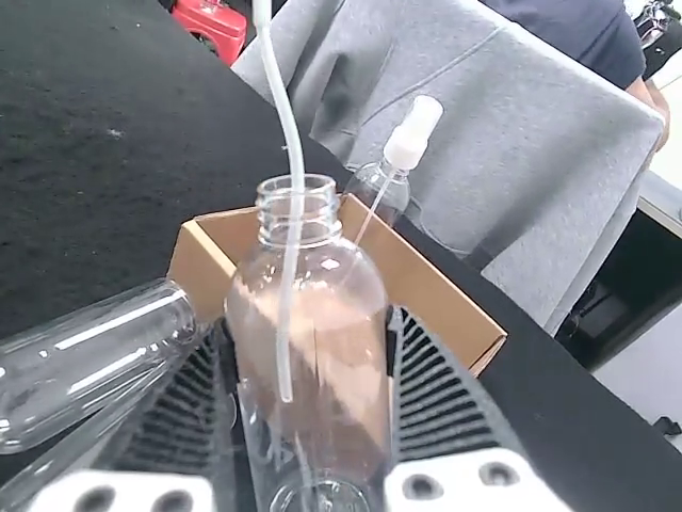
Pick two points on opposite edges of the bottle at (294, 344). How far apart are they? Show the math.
Real span ~ 3.6 cm
Endpoints: (235, 346), (383, 342)
Span in pixels = sqrt((383 - 235)**2 + (346 - 342)**2) = 148 px
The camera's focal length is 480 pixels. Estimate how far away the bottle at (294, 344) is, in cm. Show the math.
Depth = focal length * real span / span in pixels = 480 * 3.6 / 148 = 11.7 cm
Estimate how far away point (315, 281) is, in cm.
11.2
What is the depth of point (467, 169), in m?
0.57
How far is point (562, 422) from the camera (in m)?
0.36
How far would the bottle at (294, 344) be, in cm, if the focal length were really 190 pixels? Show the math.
Depth = focal length * real span / span in pixels = 190 * 3.6 / 148 = 4.6 cm
